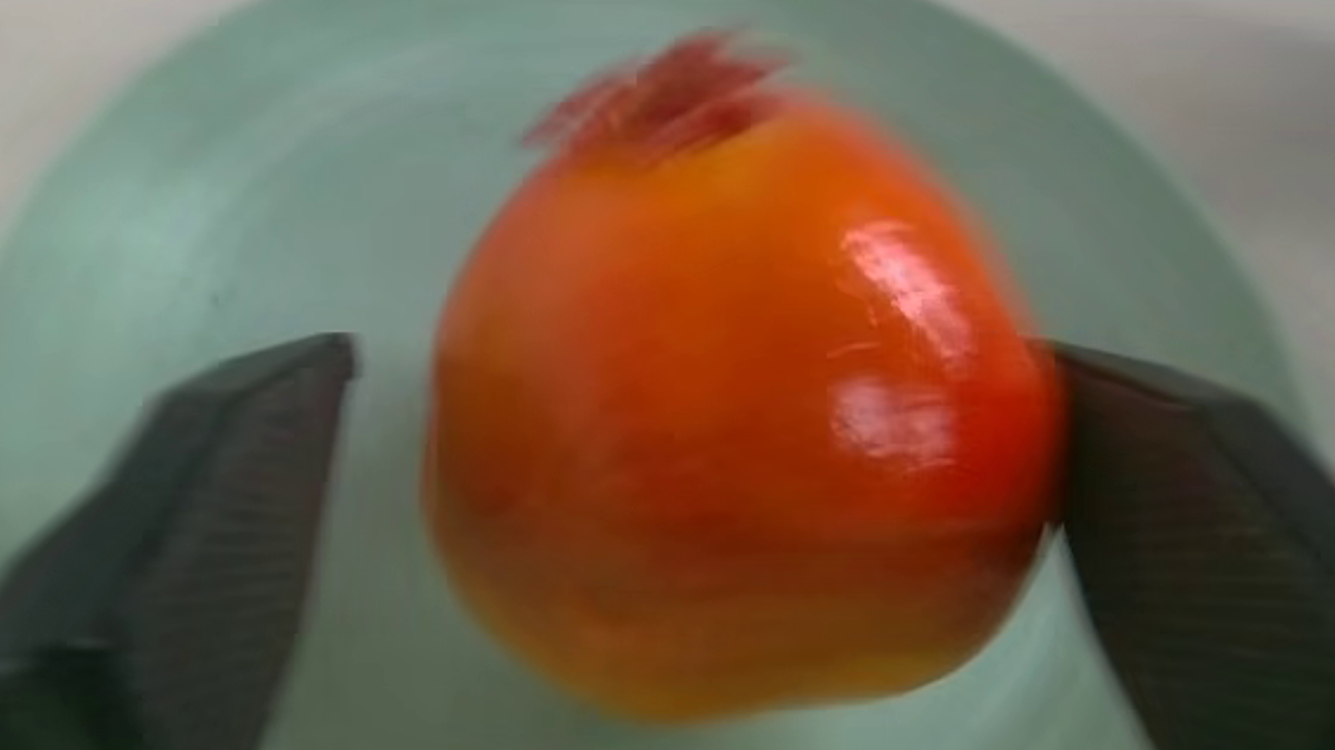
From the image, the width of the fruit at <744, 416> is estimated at 6 cm.
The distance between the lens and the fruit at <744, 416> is 8 cm.
